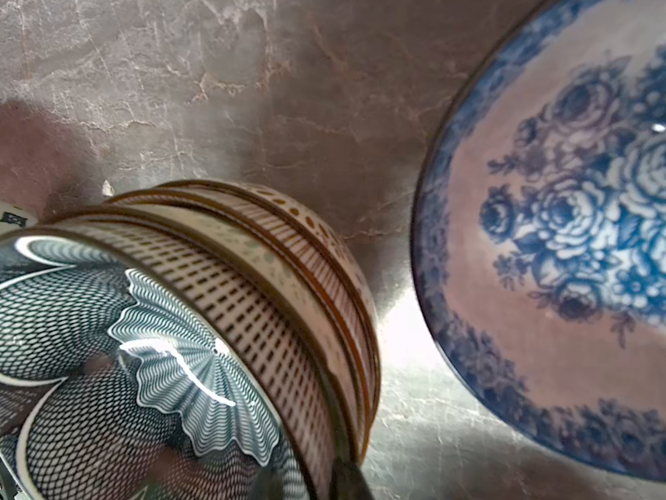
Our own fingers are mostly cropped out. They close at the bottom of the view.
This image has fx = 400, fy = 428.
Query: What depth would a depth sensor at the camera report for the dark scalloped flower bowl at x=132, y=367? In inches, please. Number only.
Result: 6.1
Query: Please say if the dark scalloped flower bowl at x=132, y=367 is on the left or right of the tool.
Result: left
